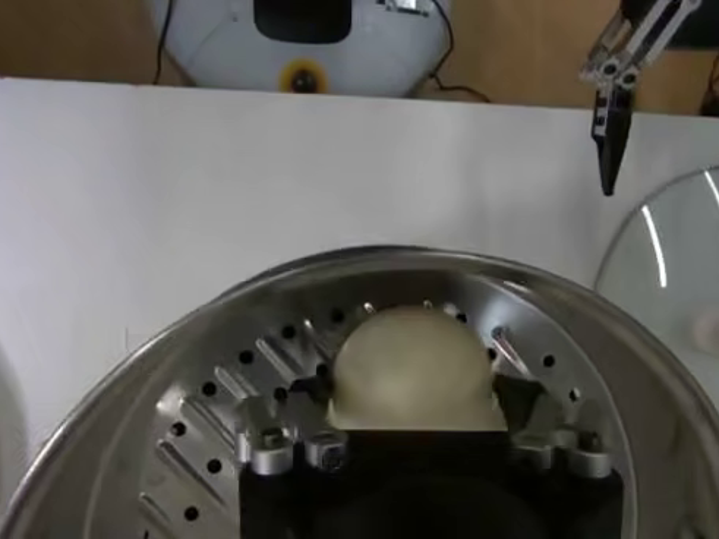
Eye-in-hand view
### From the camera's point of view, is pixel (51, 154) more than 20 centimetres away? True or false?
True.

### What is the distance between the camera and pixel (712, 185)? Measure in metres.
Its depth is about 0.409 metres.

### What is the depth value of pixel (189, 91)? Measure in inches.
About 14.5 inches.

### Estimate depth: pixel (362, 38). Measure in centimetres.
Maybe 84.3 centimetres.

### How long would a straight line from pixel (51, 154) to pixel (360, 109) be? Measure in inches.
Around 9.0 inches, point to point.

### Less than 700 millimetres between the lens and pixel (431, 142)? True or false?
True.

